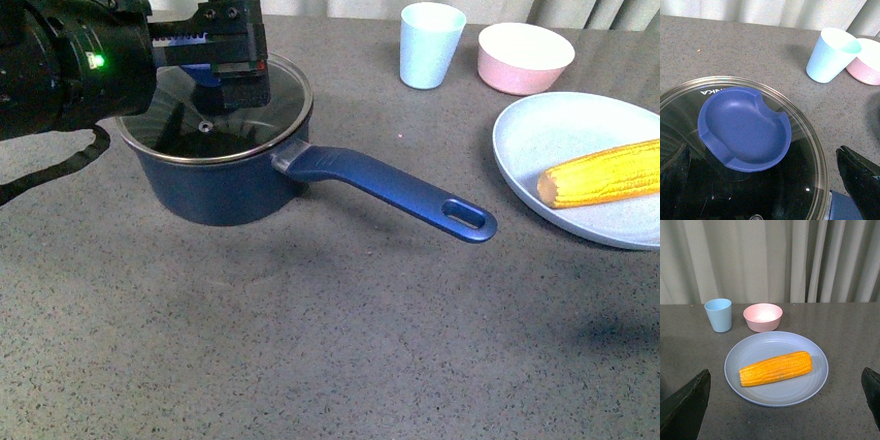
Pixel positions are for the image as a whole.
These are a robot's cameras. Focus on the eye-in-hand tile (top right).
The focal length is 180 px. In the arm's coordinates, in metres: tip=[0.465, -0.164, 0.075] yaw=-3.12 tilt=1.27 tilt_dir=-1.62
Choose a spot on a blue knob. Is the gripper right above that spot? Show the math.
Blue knob: at (744, 129)
Spot straight below the gripper: (756, 159)
Offset right in the image: about -0.008 m
Offset up in the image: about 0.020 m
Image right, in the arm's axes = (cos(yaw), sin(yaw)) = (cos(-3.12), sin(-3.12)) = (-1.000, -0.022)
Image up, in the arm's axes = (-sin(yaw), cos(yaw)) = (0.022, -1.000)
Move = offset right * image right + offset up * image up = -0.008 * (-1.000, -0.022) + 0.020 * (0.022, -1.000) = (0.008, -0.020) m
New position = tip + move = (0.465, -0.164) + (0.008, -0.020) = (0.473, -0.184) m
Distance to move = sqrt(0.008^2 + (-0.020)^2) = 0.022 m
Lined up (within 0.02 m)? 0.022 >= 0.02, so no
